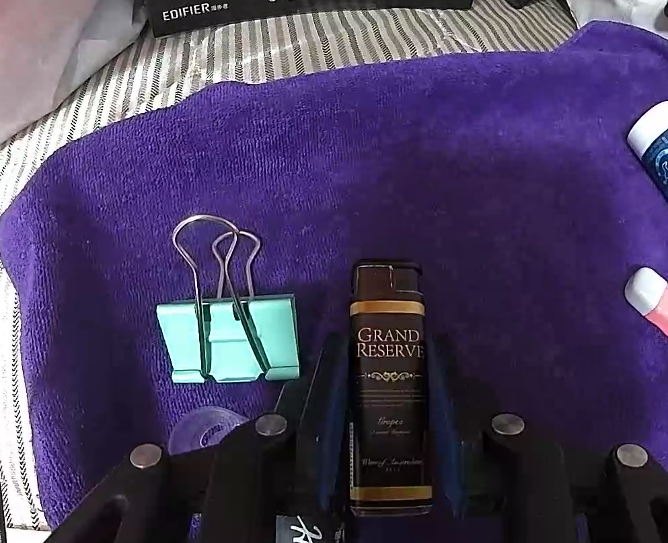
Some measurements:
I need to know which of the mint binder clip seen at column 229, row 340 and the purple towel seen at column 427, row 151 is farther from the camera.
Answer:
purple towel
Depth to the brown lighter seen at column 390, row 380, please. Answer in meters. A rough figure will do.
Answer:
0.11
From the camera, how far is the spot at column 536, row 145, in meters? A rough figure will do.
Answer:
0.17
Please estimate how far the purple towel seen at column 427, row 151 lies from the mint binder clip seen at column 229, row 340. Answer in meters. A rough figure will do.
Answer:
0.11
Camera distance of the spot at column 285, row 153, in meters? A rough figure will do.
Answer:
0.15
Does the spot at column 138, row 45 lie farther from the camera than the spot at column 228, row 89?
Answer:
yes
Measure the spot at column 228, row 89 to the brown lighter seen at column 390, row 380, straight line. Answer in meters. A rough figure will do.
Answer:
0.11
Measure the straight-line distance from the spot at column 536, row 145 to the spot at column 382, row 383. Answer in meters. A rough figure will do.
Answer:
0.13
